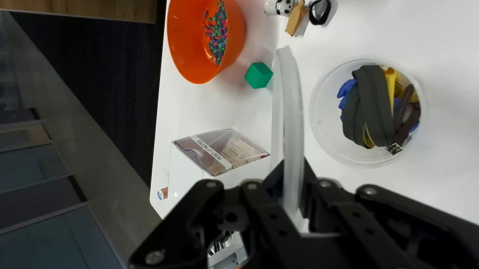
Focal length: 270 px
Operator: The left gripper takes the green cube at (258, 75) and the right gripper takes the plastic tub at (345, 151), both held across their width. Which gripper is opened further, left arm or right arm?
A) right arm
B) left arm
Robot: A) right arm
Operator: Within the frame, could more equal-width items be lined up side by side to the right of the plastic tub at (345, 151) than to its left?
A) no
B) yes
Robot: A) no
